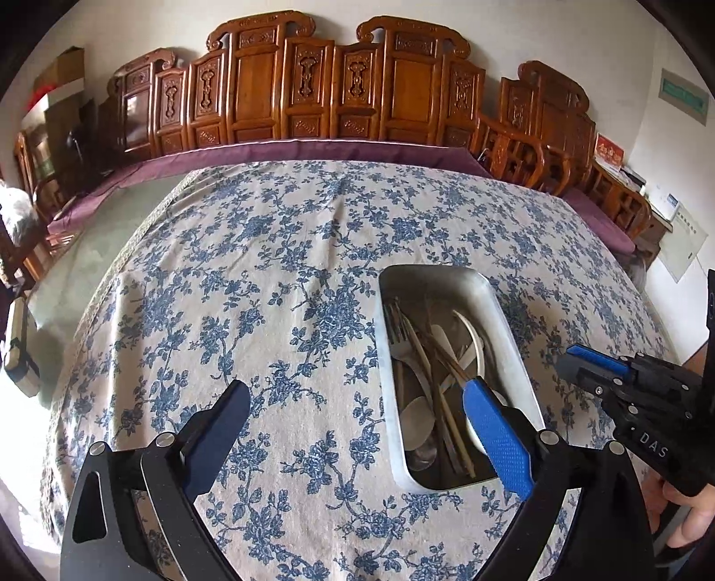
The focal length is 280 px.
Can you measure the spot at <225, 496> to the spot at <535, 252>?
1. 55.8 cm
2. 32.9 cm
1
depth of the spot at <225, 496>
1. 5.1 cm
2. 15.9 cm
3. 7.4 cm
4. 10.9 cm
2
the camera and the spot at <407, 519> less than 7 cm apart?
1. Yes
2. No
2
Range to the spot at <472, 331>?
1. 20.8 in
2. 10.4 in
2
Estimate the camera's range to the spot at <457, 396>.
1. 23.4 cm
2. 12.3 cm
1
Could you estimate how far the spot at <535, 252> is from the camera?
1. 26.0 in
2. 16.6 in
2
